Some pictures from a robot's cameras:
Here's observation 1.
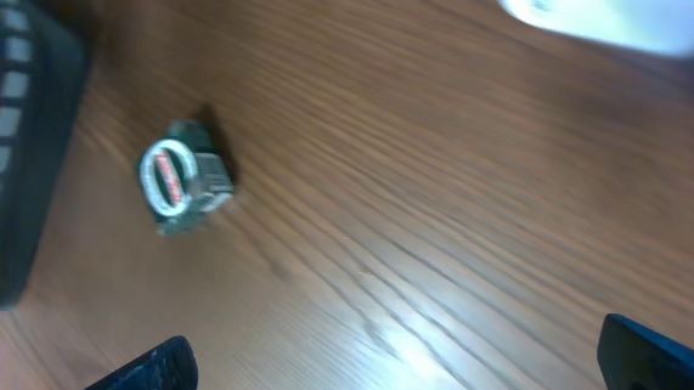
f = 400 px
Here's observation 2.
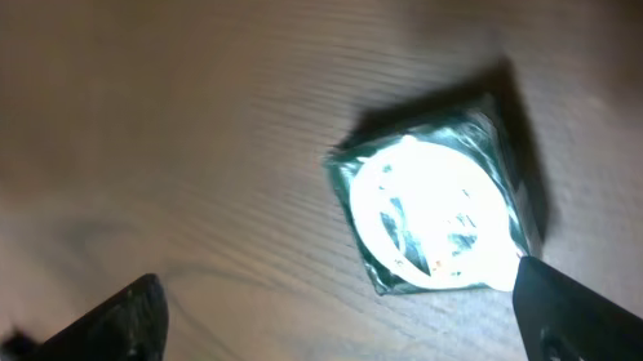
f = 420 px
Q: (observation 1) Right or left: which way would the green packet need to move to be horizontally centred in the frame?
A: right
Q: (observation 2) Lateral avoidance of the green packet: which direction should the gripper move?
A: left
